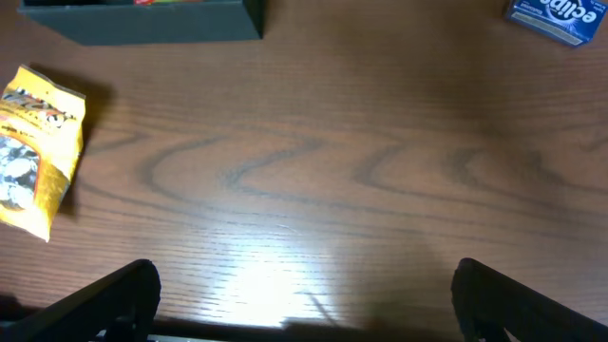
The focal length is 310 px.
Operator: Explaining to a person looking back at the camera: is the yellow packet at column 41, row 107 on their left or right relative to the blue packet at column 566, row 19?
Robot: right
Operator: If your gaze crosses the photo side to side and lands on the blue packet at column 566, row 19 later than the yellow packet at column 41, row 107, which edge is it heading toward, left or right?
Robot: right
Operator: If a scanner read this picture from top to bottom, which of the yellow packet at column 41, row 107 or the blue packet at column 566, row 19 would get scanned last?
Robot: the yellow packet
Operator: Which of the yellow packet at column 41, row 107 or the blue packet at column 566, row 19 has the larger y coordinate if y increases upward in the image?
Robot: the blue packet
